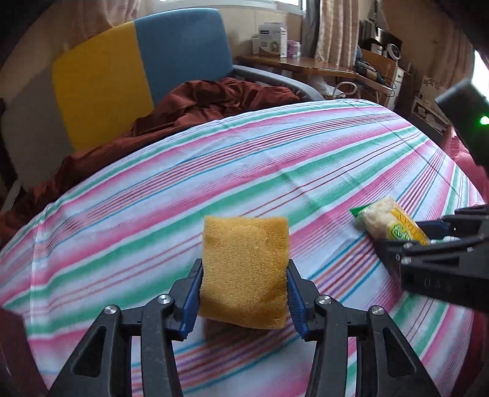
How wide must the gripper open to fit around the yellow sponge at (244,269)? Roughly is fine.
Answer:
About 5 cm.
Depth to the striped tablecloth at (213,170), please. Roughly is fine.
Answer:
The depth is 20 cm.
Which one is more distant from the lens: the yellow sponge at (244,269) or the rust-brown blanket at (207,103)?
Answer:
It would be the rust-brown blanket.
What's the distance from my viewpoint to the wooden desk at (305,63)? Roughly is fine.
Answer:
Estimated at 64 cm.
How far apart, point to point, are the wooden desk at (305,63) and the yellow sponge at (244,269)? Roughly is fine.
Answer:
Approximately 97 cm.
